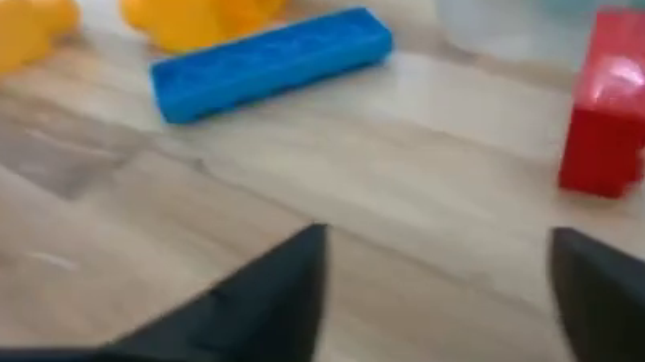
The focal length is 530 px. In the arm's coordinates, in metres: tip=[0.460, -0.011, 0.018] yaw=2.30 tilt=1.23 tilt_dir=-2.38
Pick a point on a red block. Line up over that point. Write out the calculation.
Red block: at (618, 92)
Spot straight below the gripper: (447, 333)
Error right in the image ≈ 0.054 m
Error up in the image ≈ 0.055 m
Image right, in the arm's axes = (cos(yaw), sin(yaw)) = (cos(2.30), sin(2.30)) = (-0.666, 0.746)
Image up, in the arm's axes = (-sin(yaw), cos(yaw)) = (-0.746, -0.666)
Move = error right × image right + error up × image up = 0.054 × (-0.666, 0.746) + 0.055 × (-0.746, -0.666) = (-0.077, 0.004) m
New position = tip + move = (0.460, -0.011) + (-0.077, 0.004) = (0.383, -0.007) m
Length of the move = √((-0.077)² + 0.004²) = 0.077 m
Lined up already (within 0.02 m)? 0.077 ≥ 0.02, so no
